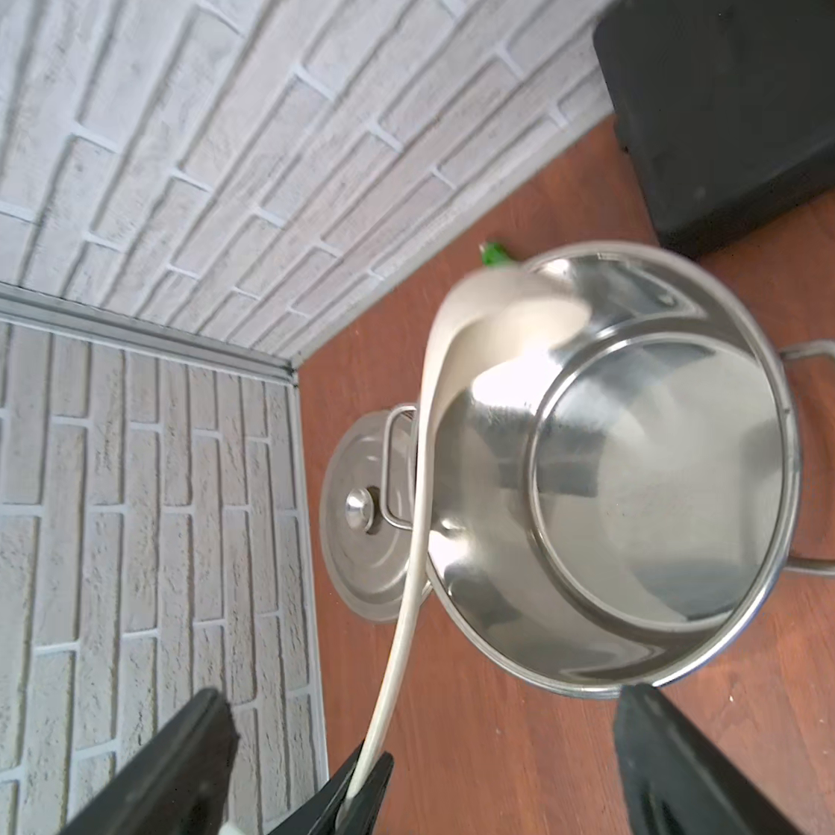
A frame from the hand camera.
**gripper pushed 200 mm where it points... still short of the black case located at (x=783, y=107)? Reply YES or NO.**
YES

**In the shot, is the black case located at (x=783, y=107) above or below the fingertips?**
above

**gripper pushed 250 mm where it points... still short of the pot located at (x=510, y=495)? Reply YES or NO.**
YES

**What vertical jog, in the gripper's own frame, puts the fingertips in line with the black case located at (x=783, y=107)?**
120 mm up

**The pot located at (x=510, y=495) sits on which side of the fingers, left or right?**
right

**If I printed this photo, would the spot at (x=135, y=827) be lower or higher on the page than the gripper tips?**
lower

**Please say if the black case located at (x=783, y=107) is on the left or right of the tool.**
right

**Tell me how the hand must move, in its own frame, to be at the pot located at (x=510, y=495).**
78 mm right / 189 mm down / 361 mm forward

